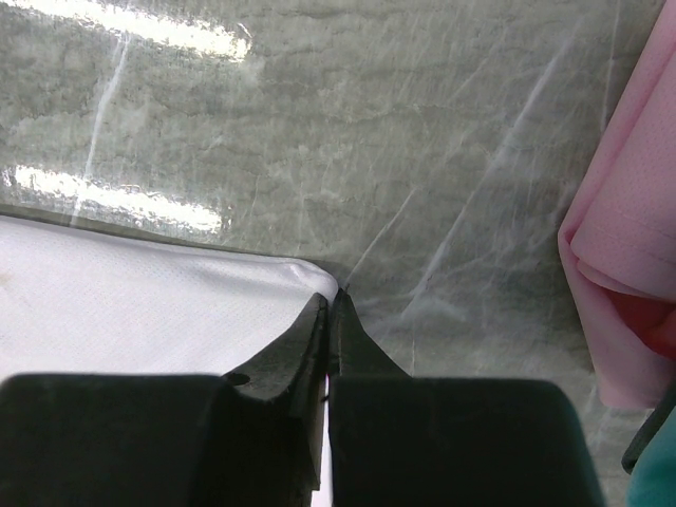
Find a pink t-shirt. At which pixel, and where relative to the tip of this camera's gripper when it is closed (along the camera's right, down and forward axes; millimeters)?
(618, 233), offset (79, -23, -38)

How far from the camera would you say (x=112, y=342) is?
0.527 feet

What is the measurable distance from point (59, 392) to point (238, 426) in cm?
1.5

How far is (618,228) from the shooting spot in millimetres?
111

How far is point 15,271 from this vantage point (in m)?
0.147

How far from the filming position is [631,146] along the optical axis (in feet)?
0.358

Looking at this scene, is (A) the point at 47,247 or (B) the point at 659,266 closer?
(B) the point at 659,266

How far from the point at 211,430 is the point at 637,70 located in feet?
0.450

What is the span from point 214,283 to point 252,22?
0.277 feet

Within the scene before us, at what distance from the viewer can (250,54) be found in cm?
11.8

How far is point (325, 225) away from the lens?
139mm

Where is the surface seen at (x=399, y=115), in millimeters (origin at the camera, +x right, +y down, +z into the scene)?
(16, -40, 124)

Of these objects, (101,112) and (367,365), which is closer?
(367,365)

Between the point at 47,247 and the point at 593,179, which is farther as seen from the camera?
the point at 47,247

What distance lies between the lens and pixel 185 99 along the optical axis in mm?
123

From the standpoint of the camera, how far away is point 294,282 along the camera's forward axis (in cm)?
14.6

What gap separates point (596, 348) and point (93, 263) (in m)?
0.178

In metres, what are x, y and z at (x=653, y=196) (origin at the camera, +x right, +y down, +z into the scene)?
(0.079, -0.014, 0.106)
